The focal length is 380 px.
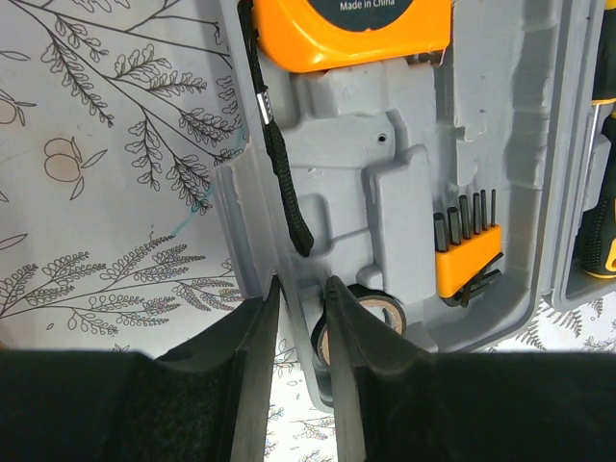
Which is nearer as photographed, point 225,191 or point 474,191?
point 225,191

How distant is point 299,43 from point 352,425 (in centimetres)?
9.3

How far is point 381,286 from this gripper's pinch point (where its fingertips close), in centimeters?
3.4

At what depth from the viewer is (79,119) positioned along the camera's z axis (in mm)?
111

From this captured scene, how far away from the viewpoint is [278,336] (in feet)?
0.546

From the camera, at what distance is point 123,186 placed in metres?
0.122

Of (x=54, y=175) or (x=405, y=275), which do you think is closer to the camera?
(x=54, y=175)

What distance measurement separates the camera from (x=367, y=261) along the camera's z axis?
0.153m

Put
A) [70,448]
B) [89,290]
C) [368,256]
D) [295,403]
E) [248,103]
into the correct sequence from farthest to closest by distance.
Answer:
[295,403] → [368,256] → [89,290] → [248,103] → [70,448]

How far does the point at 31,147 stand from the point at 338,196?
0.098 meters

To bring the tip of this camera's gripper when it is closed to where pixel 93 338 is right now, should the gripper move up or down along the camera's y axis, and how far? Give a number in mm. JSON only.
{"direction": "down", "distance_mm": 19}

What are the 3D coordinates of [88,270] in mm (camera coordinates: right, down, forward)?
(-77, 12, 128)

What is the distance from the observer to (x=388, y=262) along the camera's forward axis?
0.491ft

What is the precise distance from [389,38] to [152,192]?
0.089 metres

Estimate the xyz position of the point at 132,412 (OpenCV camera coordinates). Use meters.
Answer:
(-0.015, 0.015, 0.032)

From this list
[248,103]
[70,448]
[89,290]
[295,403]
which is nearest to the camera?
[70,448]

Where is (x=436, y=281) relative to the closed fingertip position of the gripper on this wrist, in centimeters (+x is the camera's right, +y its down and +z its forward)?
(6.1, 0.2, 2.1)

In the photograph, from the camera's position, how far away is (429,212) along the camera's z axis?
146 mm

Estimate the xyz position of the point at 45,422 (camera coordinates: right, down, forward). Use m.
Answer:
(-0.021, 0.015, 0.030)

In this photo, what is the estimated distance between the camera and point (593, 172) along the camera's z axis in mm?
169

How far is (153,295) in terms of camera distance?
0.457 feet

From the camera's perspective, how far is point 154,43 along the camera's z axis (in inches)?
4.36

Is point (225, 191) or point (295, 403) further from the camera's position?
point (295, 403)

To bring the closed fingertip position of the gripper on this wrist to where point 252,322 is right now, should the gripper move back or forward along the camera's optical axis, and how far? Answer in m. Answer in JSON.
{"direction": "back", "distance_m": 0.055}

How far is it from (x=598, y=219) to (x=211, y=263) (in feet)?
0.614

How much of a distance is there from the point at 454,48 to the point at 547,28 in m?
0.048

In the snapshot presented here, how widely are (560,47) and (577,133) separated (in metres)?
0.034
